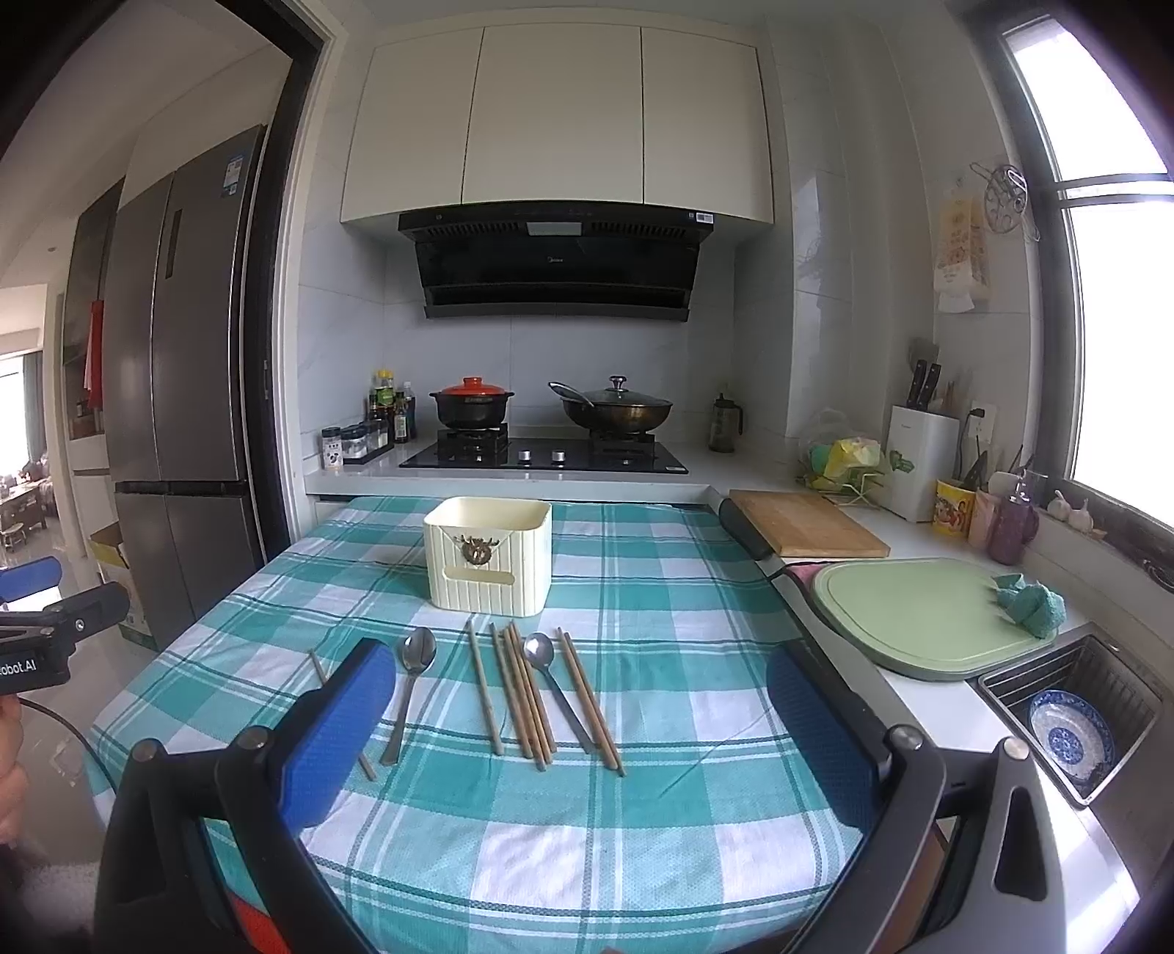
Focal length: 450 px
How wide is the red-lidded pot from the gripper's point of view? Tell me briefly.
The width of the red-lidded pot is 0.207m.
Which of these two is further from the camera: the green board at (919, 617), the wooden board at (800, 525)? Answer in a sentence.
Comparing the green board at (919, 617) with the wooden board at (800, 525), the object at greater depth is the wooden board.
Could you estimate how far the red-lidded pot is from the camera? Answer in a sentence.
The distance between the lens and the red-lidded pot is 1.241m.
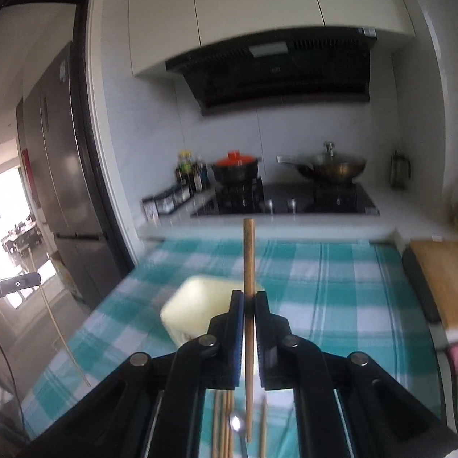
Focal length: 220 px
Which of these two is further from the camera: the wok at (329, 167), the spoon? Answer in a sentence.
Comparing the wok at (329, 167) with the spoon, the object at greater depth is the wok.
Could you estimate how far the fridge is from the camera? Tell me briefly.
The distance between the lens and the fridge is 0.838m.
